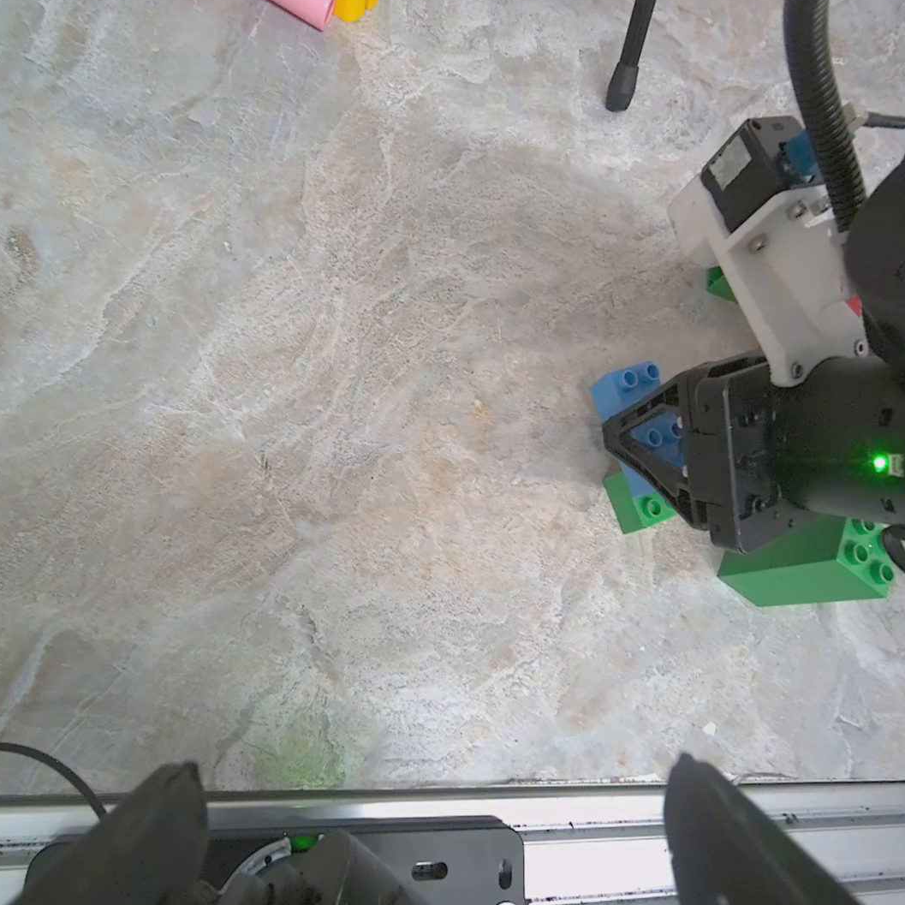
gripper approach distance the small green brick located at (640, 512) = 19.9 centimetres
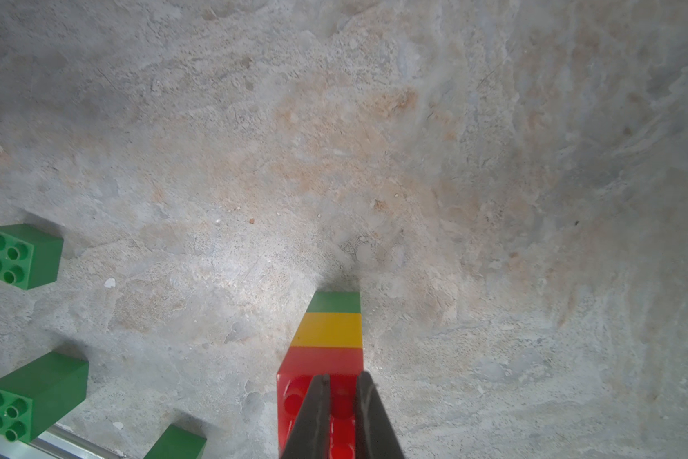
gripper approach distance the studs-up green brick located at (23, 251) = 9.3 centimetres
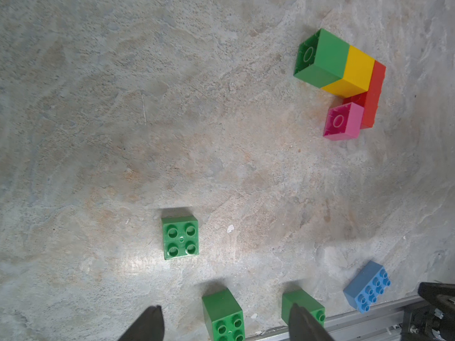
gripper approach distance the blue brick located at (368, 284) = 15.0 centimetres
